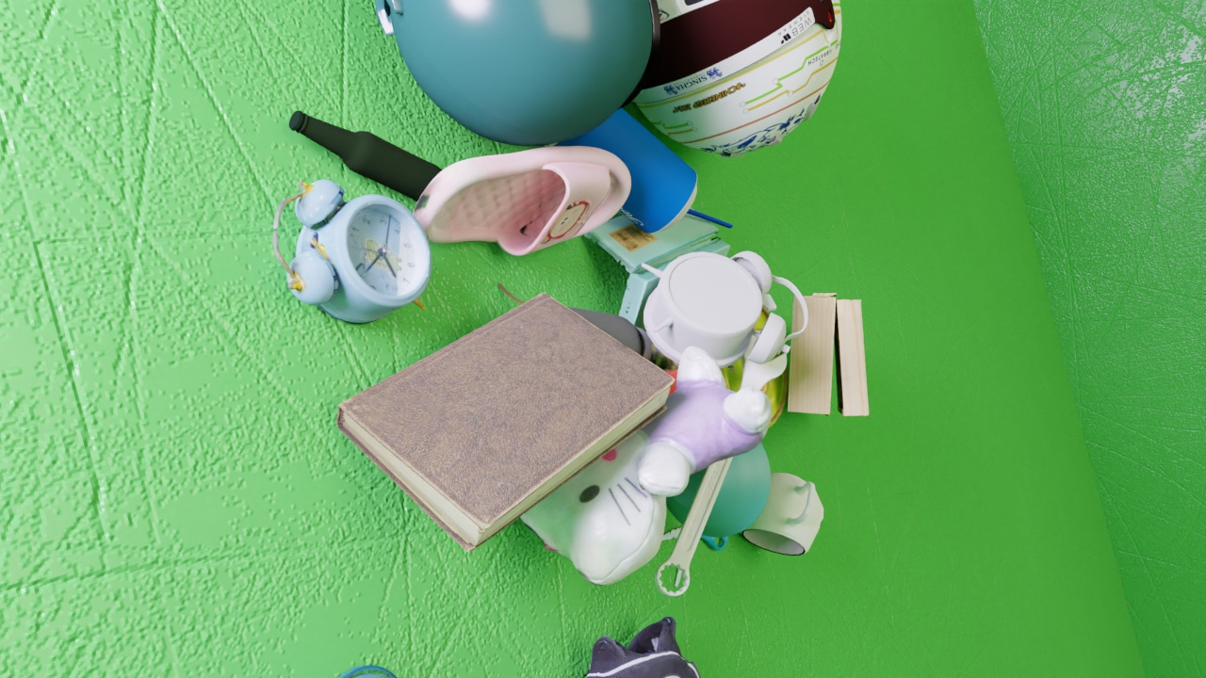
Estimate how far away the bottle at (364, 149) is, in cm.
65.0
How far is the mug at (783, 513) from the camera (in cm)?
94.7
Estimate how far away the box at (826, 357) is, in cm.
100.5
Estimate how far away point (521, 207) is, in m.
0.699
